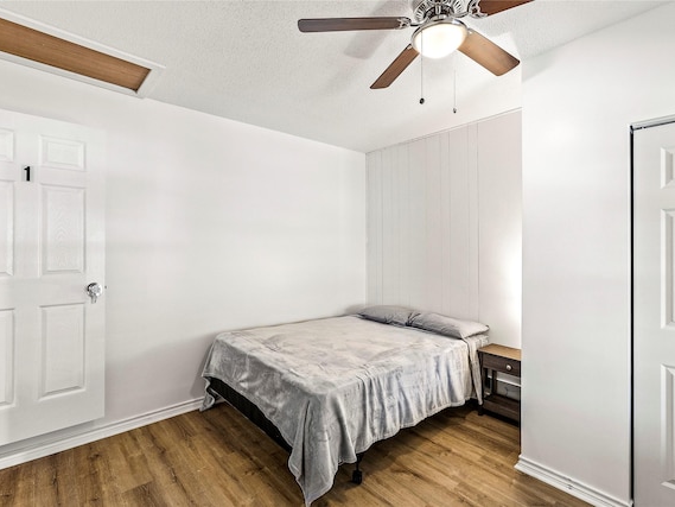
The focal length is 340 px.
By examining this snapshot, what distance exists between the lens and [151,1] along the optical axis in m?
1.69

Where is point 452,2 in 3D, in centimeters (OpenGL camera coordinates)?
(50, 109, -148)

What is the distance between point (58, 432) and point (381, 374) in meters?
2.26

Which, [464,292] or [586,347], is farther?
[464,292]

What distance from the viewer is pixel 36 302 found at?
217 centimetres

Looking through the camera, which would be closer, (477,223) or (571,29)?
(571,29)

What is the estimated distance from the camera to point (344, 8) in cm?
174

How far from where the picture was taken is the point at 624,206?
1.75 metres

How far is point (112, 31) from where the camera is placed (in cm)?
191

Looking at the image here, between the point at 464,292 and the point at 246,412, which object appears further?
the point at 464,292

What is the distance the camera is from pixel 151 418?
2.71 m

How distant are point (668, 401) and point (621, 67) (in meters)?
1.69

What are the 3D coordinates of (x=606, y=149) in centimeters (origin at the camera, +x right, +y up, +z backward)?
(144, 56, -181)

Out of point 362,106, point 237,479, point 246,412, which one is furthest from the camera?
point 362,106

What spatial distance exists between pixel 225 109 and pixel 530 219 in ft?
8.42

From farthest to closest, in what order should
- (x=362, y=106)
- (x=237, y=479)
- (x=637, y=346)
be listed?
(x=362, y=106), (x=237, y=479), (x=637, y=346)

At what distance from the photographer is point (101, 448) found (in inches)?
93.1

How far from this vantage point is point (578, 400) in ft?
6.24

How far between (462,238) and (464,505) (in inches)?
87.2

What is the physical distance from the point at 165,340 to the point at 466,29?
116 inches

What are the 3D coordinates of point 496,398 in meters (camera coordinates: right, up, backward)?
(1.33, -1.22, -2.84)

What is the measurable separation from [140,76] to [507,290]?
11.1ft

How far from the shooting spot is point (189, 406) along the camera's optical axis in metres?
2.92
